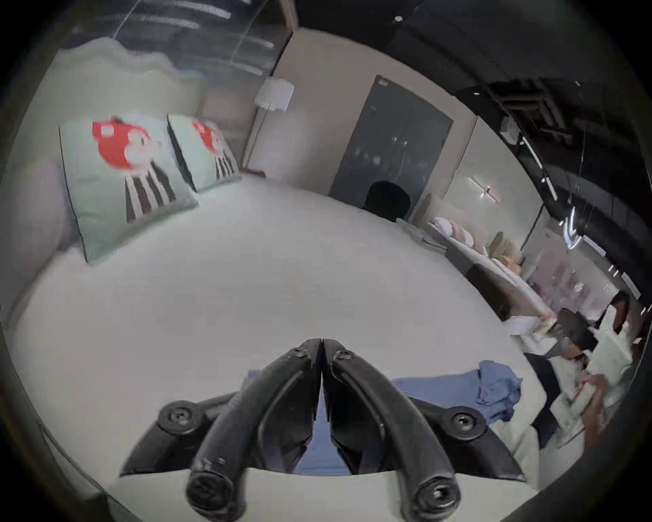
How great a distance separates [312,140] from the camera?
2.361 meters

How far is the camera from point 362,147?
8.063 feet

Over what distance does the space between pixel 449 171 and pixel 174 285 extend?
370.5 cm

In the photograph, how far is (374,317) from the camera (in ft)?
1.334

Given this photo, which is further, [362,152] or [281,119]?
[362,152]

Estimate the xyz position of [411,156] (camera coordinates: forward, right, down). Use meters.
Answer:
(2.532, 1.319, -1.621)

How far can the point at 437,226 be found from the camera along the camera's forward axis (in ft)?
8.862

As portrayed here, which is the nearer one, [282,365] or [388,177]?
[282,365]

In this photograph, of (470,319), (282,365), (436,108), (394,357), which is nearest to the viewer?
(282,365)

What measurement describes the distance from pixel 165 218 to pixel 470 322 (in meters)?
1.028

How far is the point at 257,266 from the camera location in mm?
409

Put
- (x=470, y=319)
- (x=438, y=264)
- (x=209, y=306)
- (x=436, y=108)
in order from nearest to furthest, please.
(x=209, y=306), (x=470, y=319), (x=438, y=264), (x=436, y=108)

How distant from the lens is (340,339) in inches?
12.75

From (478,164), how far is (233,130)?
394.8 centimetres

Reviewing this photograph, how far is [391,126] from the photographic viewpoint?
2.292 meters

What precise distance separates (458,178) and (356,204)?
1952 millimetres

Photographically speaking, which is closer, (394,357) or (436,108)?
(394,357)

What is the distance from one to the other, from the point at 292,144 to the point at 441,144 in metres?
2.353

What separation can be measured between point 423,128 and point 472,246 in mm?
2113

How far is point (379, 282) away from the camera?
1.784ft

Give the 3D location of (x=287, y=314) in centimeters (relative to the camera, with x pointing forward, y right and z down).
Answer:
(33.1, -6.9, 9.5)

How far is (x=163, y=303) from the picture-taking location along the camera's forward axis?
23.7 centimetres

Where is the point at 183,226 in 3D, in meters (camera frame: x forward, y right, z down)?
(0.423, -0.387, -0.092)
